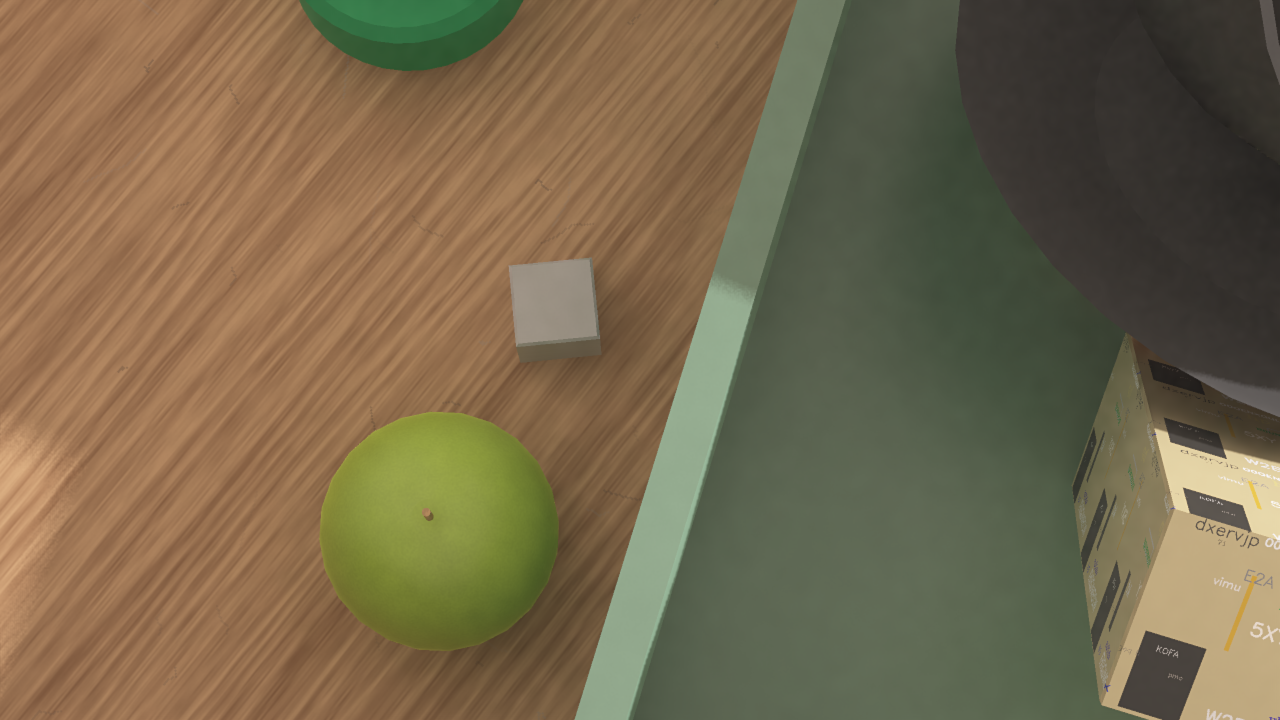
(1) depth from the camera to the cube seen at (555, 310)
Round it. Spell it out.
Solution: Sixty-nine centimetres.
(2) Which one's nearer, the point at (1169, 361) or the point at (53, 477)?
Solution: The point at (1169, 361).
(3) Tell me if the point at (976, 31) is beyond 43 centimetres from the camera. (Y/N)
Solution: Y.
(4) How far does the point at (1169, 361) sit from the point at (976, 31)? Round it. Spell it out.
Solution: Twelve centimetres.
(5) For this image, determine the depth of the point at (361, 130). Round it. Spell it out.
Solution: Seventy-three centimetres.
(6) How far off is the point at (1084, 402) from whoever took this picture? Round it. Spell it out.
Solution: Seventy-one centimetres.
